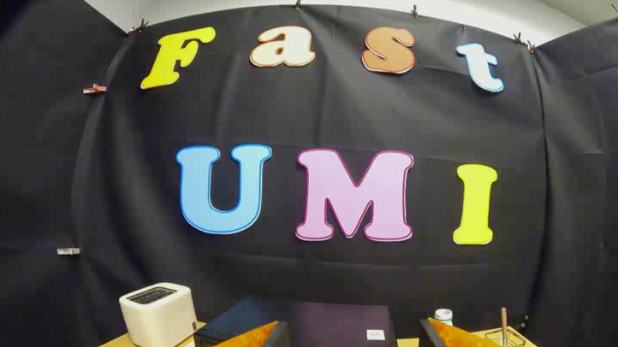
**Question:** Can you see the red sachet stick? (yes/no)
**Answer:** no

**Question:** Point to the white slot toaster, then give the depth in millimeters.
**Answer:** column 157, row 315, 491mm

**Question:** Give the depth of pixel column 209, row 37 relative to the camera. Measure in millimeters. Answer in a sentence.
**Answer:** That's 1002mm.

